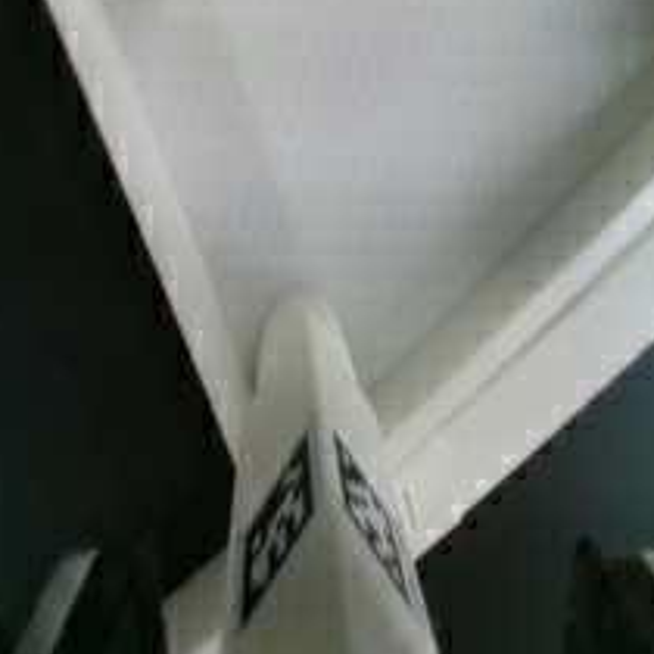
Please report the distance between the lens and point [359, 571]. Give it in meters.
0.086

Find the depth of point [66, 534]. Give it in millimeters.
187

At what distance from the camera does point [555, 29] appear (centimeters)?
17.2

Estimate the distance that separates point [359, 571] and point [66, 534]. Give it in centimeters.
14.6

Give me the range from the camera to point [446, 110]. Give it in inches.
6.8

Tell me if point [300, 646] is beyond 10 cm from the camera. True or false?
False

